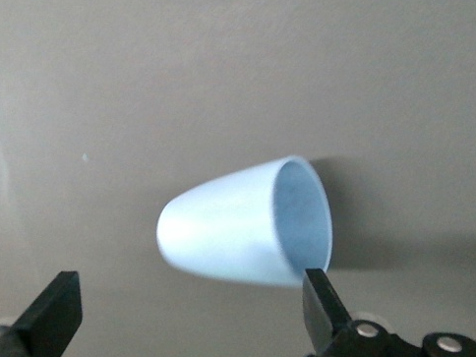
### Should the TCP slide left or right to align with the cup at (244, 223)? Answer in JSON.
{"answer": "right"}

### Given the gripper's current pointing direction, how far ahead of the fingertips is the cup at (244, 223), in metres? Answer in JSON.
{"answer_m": 0.050}

